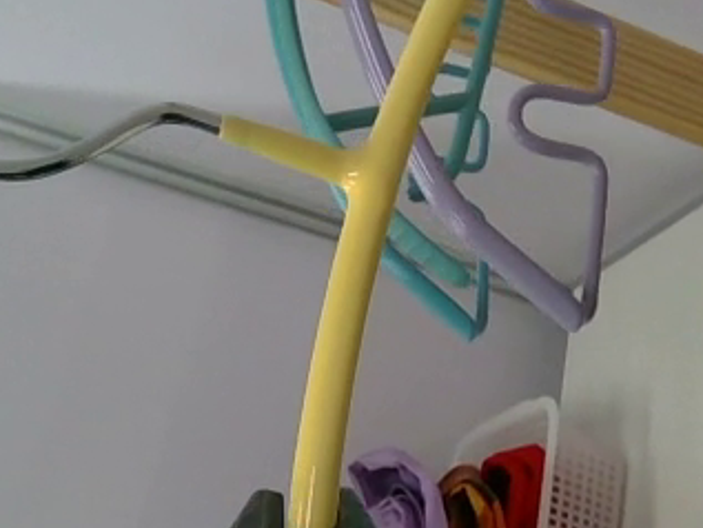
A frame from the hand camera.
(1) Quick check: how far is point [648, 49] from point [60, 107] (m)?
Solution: Looks like 0.696m.
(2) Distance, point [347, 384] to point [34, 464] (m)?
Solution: I'd say 0.887m.
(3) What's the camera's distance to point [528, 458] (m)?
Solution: Estimated at 0.804m.
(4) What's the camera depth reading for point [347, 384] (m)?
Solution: 0.120m, roughly.
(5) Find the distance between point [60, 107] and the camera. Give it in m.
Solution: About 0.995m.
